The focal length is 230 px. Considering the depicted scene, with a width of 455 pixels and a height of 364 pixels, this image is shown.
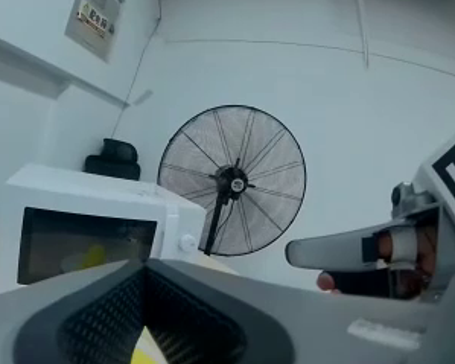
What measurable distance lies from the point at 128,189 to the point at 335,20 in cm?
204.9

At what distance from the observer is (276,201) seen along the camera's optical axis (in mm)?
1297

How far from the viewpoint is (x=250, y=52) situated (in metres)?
1.72

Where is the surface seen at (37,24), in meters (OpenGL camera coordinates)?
(-0.872, 0.782, -0.693)

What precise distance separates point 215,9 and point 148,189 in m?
1.87

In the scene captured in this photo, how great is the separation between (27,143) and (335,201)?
2.06 meters

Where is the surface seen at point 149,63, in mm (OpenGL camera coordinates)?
(-623, 1048, -1769)

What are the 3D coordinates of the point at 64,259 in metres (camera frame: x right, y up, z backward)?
(-0.300, -0.166, -0.364)

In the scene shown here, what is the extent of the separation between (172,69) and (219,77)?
0.41 m

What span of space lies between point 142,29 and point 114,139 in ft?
3.34

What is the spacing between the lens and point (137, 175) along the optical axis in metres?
1.78

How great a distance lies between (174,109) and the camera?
5.817 ft

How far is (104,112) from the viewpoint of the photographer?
1.48 metres

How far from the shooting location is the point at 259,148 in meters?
1.25

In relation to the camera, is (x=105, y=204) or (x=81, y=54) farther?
(x=81, y=54)

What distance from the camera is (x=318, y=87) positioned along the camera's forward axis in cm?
168.4

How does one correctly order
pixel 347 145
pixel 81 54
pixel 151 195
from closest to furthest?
pixel 151 195 → pixel 81 54 → pixel 347 145

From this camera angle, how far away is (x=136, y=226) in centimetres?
45.0

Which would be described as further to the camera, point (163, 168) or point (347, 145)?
point (347, 145)

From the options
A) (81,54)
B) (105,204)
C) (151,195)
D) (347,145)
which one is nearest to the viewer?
(105,204)

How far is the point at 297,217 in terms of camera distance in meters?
1.73

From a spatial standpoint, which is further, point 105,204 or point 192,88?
point 192,88

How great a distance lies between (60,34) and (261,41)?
4.855 feet
